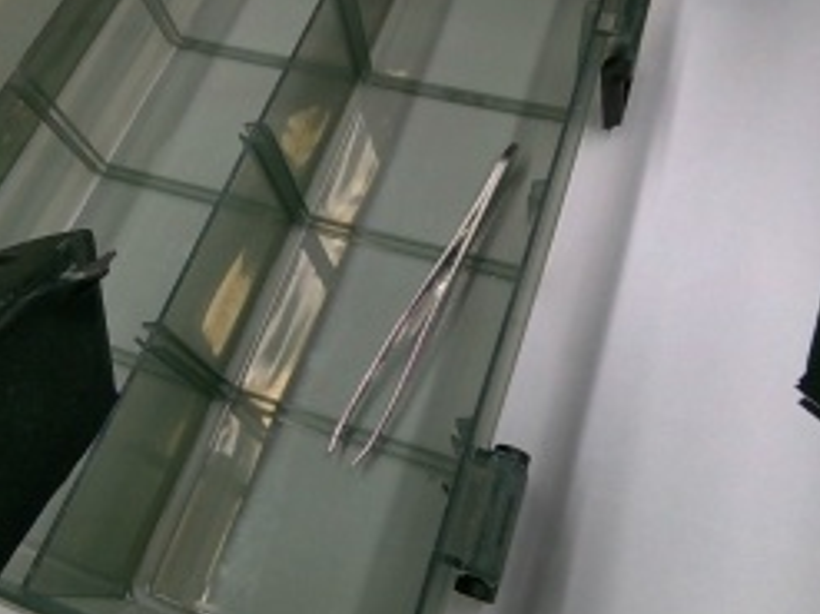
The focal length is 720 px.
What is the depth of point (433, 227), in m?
0.184
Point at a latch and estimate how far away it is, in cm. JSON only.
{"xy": [492, 476], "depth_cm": 12.5}
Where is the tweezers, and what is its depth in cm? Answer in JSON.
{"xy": [410, 330], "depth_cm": 17.3}
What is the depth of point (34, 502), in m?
0.076
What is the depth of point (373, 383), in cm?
16.8
